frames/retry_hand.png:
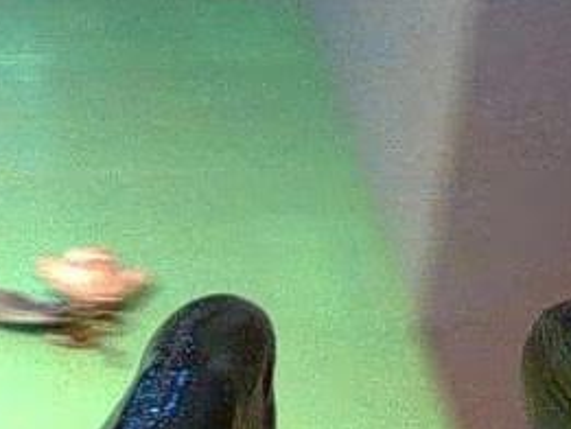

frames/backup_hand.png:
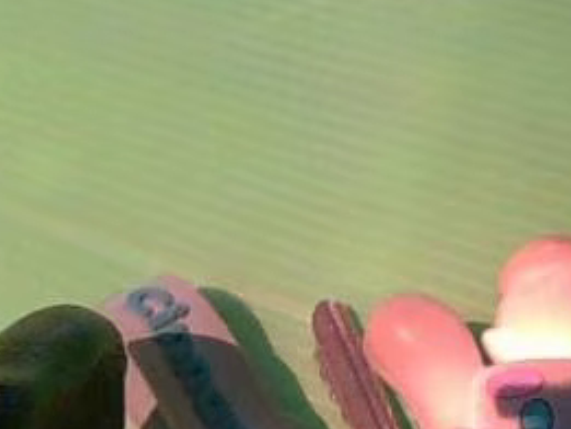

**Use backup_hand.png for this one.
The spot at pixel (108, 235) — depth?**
Approximately 14 cm.

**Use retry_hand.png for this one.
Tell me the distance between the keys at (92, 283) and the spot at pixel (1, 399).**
Approximately 7 cm.

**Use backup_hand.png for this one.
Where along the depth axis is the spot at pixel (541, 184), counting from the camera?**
Approximately 13 cm.

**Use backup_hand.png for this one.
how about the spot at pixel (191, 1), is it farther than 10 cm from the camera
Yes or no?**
Yes.

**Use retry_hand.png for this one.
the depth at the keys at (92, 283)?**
Approximately 43 cm.

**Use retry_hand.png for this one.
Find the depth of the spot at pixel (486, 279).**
Approximately 42 cm.

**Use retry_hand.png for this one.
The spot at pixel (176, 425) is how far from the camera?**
Approximately 7 cm.

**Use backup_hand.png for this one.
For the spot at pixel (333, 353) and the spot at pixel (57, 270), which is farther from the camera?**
The spot at pixel (57, 270).

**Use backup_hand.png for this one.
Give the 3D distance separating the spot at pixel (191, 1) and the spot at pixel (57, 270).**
Approximately 5 cm.

